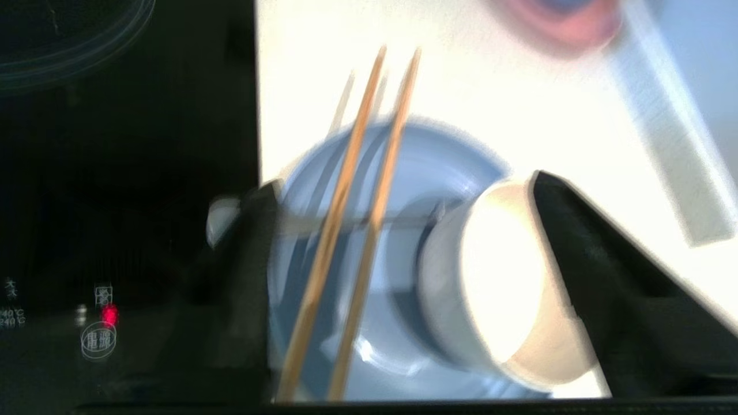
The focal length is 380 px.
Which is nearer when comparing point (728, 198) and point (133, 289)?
point (133, 289)

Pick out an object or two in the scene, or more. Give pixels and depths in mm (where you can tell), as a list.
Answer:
- slim silver utensil (299, 223)
- cream bowl (507, 288)
- black hob (115, 202): 177 mm
- pink dish (553, 23)
- light-blue plate (404, 323): 213 mm

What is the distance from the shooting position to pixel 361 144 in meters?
0.242

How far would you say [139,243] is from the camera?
6.87 inches

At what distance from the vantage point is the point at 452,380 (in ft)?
0.687

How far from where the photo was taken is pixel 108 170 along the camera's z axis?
0.181m

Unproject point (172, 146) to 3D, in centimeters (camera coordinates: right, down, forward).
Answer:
(-10.5, -3.6, 19.9)

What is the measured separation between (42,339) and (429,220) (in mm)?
197

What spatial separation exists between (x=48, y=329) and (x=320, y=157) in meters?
0.148

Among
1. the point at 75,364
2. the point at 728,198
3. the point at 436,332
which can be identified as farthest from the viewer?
the point at 728,198

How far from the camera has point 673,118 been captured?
0.382 m

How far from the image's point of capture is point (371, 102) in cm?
26.3

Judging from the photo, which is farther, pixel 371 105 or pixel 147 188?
pixel 371 105

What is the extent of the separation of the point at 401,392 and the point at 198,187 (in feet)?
0.505

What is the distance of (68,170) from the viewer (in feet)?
0.569

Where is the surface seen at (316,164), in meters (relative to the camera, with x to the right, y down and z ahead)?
(-0.031, -0.029, 0.222)

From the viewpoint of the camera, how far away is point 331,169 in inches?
8.98

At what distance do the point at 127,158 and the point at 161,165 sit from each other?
0.016 m
